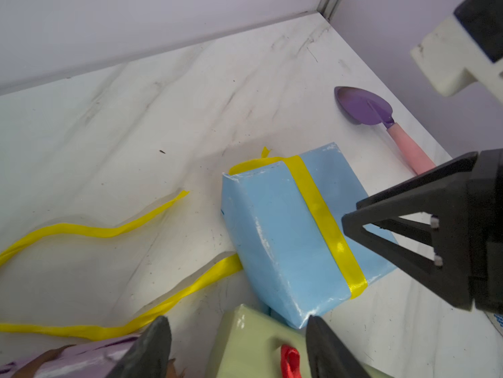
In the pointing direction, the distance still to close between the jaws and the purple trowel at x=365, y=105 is 33.8 cm.
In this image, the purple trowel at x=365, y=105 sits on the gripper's right.
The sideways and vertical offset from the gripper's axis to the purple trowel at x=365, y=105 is 20.2 cm right and 4.8 cm up.
